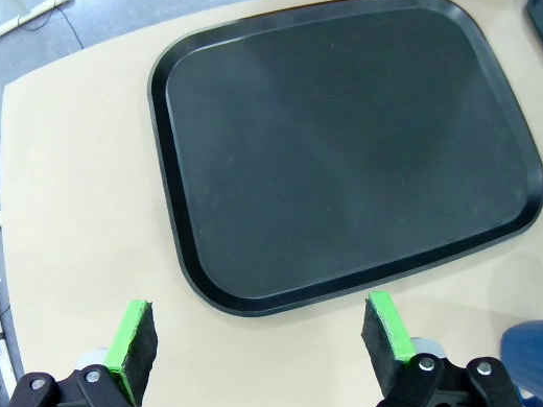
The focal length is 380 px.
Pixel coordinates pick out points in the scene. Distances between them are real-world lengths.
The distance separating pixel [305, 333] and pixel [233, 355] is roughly 6.1 cm.
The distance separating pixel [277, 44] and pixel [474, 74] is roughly 20.2 cm.
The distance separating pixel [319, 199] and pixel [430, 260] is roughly 10.6 cm.
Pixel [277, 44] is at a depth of 34.1 cm.
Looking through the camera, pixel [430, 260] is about 28.9 cm away.
